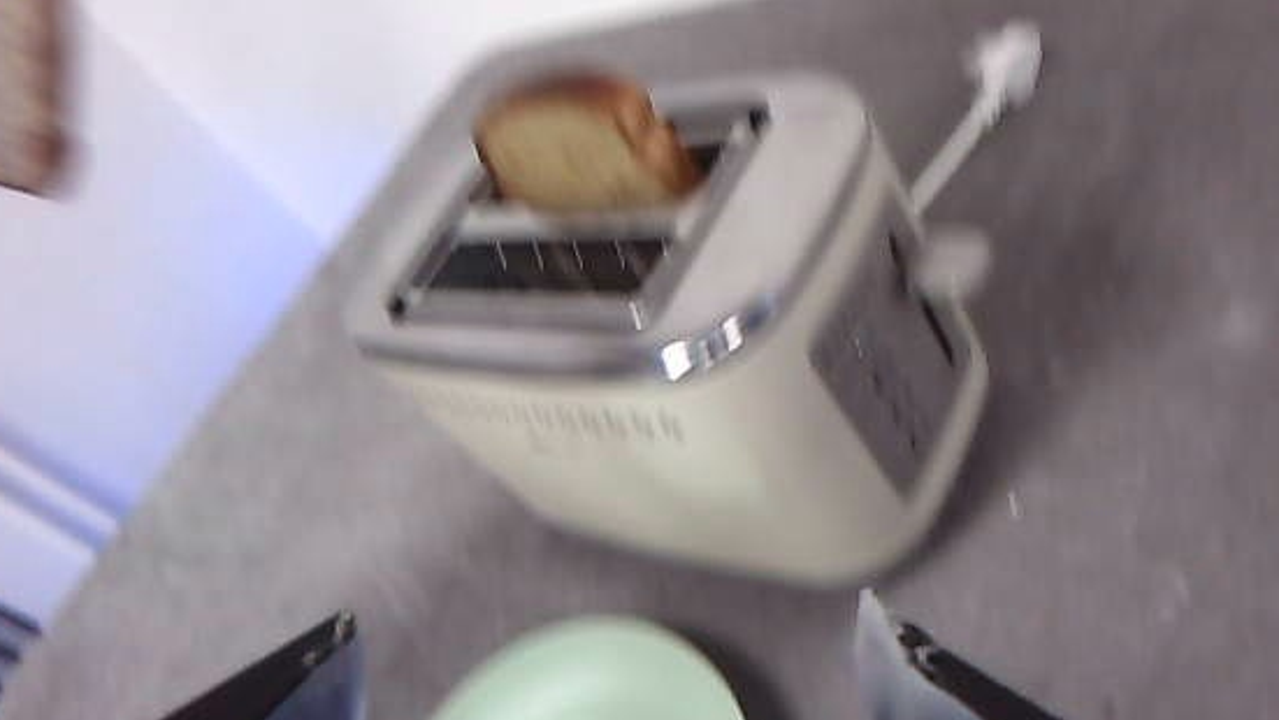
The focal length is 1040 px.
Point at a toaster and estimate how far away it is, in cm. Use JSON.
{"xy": [720, 377], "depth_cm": 36.6}
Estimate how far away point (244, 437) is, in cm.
86.1
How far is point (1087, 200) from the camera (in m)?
0.553
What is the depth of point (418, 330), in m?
0.462
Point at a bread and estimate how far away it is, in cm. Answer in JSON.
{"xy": [569, 145], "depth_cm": 44.5}
